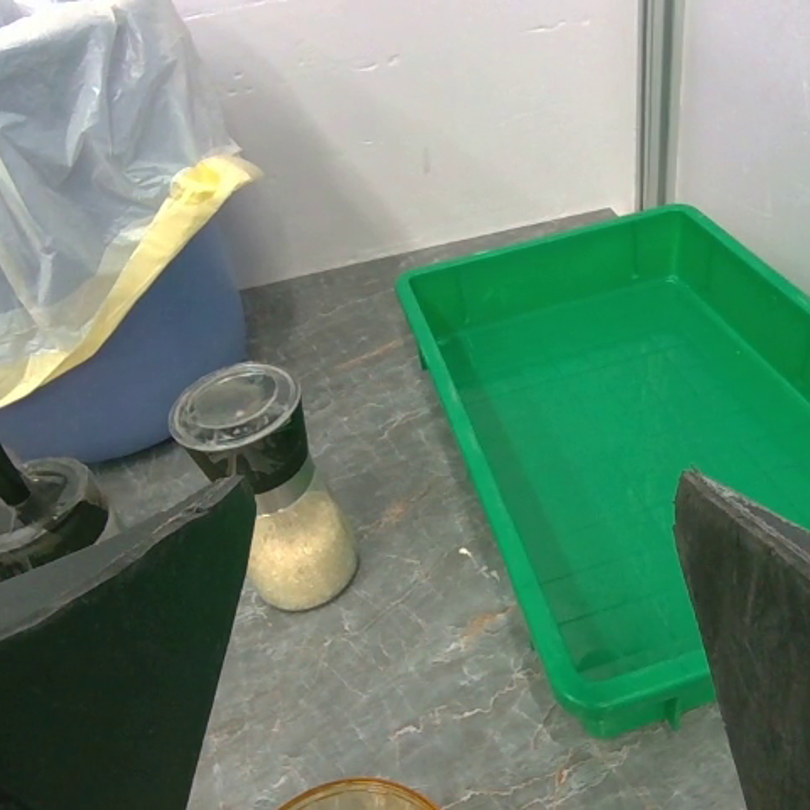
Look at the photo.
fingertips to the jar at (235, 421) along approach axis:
12.6cm
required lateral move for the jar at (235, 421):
Left
